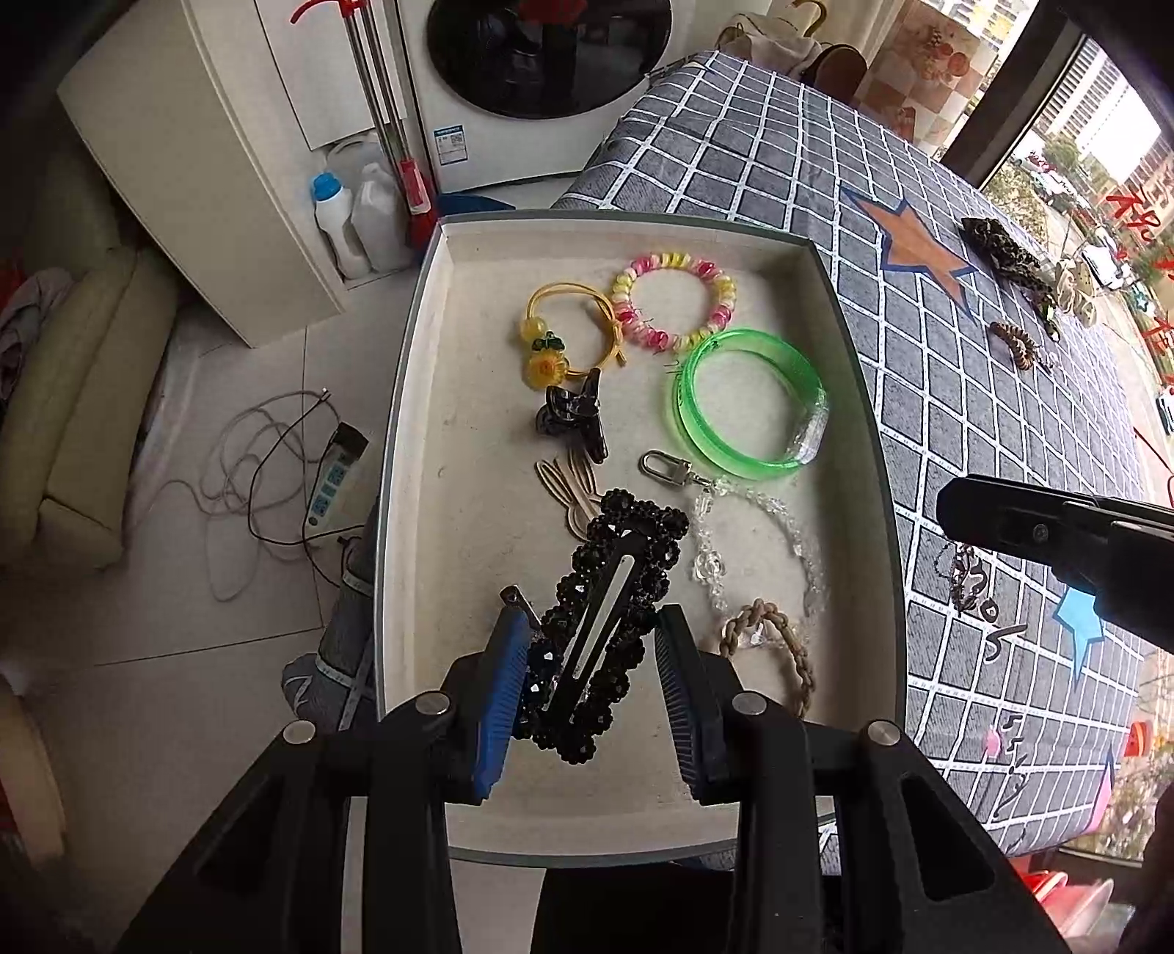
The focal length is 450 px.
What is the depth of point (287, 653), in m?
0.676
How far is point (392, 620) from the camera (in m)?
0.161
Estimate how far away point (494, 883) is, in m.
0.590
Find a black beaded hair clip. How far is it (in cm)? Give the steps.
Position in the image: (585, 650)
Edges: (550, 609), (642, 643)
Span in pixels = sqrt((642 - 550)**2 + (643 - 609)**2) = 98 px
Real span ~ 2.7 cm
Distance from the camera = focal length * real span / span in pixels = 450 * 2.7 / 98 = 12.4 cm
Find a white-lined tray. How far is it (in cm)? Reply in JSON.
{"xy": [470, 525], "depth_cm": 19.1}
